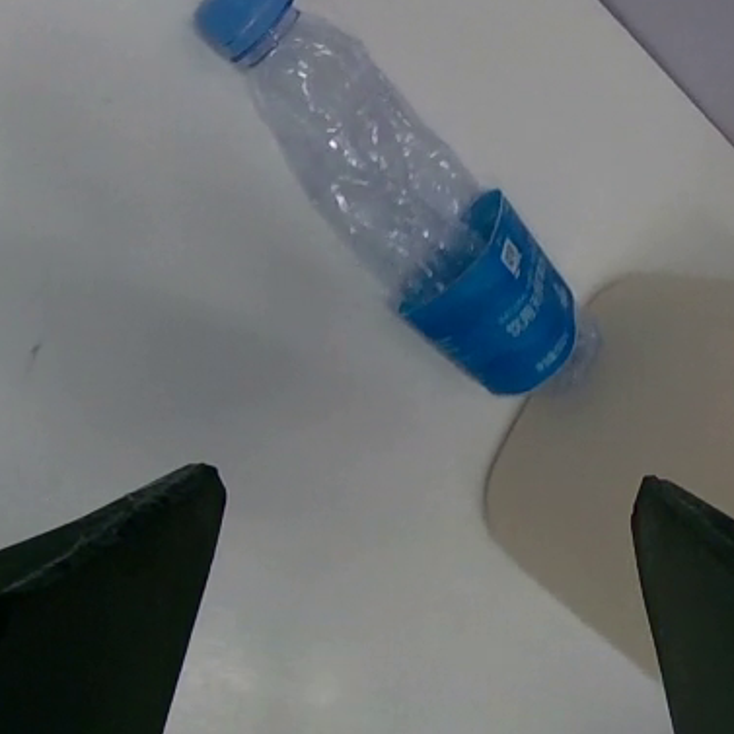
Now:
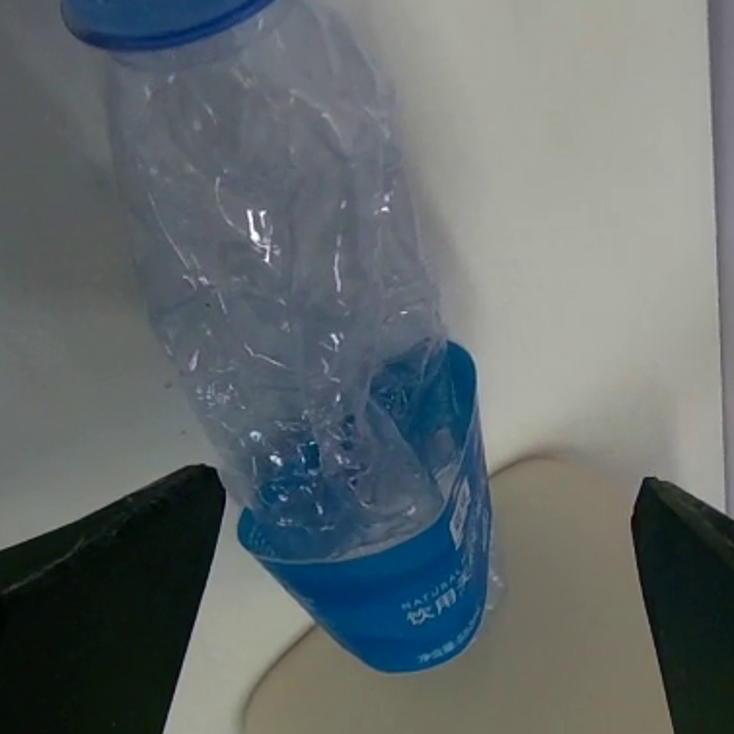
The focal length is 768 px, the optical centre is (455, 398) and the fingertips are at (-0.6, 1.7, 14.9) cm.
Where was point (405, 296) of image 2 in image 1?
[423, 149]
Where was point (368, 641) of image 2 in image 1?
[498, 361]
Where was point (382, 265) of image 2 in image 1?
[398, 132]
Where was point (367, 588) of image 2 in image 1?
[470, 311]
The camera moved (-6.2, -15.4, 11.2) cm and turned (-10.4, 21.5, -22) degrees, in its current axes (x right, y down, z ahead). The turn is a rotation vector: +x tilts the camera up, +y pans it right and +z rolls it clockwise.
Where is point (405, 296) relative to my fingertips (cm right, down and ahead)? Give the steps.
In image 1: (423, 149)
Lens distortion: small
Corrected for the turn = (423, 149) rotated by (10.4, -21.5, 22) degrees = (252, -91)
Shift in y = -91 - 296 = -387 px
Pixels from centre = -91 - 398 = -489 px
Depth = (focal length * move down - pixels from centre * move ahead) / shift = (768 * (-15.4) - (-489) * 11.2) / (-387) = (-11827.2 - (-5476.8)) / (-387) = -6350.4 / (-387) = 16.4 cm
Right of the camera = (x - centre x) * depth / focal length = (405 - 455) * 16.4 / 768 = -1.1 cm
Down from the camera = (y - centre y) * depth / focal length = (296 - 398) * 16.4 / 768 = -2.2 cm
Offset = (right, down, depth) - fingertips = (-1.1, -2.2, 16.4) - (-0.6, 1.7, 14.9) = (-0.5, -3.9, 1.5) cm
Is that point where the fingertips would close? no
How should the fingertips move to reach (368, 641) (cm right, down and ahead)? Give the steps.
In image 1: (498, 361)
Lens distortion: small
Corrected for the turn = (498, 361) rotated by (10.4, -21.5, 22) degrees = (246, 178)
Shift in y = 178 - 641 = -463 px
Pixels from centre = 178 - 398 = -220 px
Depth = (focal length * move down - pixels from centre * move ahead) / shift = (768 * (-15.4) - (-220) * 11.2) / (-463) = (-11827.2 - (-2464)) / (-463) = -9363.2 / (-463) = 20.2 cm
Right of the camera = (x - centre x) * depth / focal length = (368 - 455) * 20.2 / 768 = -2.3 cm
Down from the camera = (y - centre y) * depth / focal length = (641 - 398) * 20.2 / 768 = 6.4 cm
Offset = (right, down, depth) - fingertips = (-2.3, 6.4, 20.2) - (-0.6, 1.7, 14.9) = (-1.7, 4.7, 5.3) cm
Is that point where the fingertips would close? no
